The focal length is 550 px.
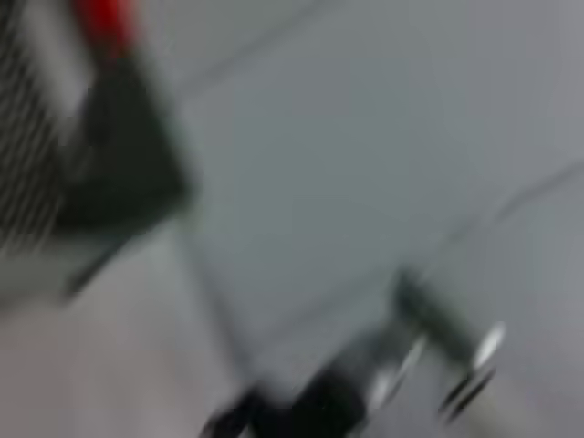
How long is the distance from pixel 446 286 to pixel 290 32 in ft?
1.42

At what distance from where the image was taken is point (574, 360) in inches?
30.60

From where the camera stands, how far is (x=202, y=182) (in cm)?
86.8

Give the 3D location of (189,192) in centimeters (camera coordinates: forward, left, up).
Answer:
(24.8, 4.3, 1.3)

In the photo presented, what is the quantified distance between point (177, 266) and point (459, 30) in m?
0.50

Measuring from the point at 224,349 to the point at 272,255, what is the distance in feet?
0.60

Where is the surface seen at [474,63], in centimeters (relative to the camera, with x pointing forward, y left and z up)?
(76.9, -25.9, 21.9)

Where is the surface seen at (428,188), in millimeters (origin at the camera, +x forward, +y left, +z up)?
(800, -204, 49)

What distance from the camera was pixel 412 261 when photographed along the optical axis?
0.81 meters

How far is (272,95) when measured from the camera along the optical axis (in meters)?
0.83

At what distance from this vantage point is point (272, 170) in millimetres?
844

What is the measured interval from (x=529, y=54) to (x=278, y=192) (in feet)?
1.29

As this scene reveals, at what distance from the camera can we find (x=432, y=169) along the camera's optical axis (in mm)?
796

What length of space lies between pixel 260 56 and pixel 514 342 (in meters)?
0.55

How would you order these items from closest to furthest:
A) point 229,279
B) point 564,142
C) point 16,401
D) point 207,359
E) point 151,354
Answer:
point 16,401
point 151,354
point 207,359
point 564,142
point 229,279

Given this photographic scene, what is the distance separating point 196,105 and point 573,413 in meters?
0.71

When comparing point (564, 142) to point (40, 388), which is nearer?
point (40, 388)

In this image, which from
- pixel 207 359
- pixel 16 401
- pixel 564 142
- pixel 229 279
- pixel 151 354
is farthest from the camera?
pixel 229 279

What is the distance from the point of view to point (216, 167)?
86.1 cm

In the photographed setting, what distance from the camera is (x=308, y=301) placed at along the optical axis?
851mm

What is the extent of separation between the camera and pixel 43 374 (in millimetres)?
396

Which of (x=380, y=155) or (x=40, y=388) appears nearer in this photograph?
(x=40, y=388)
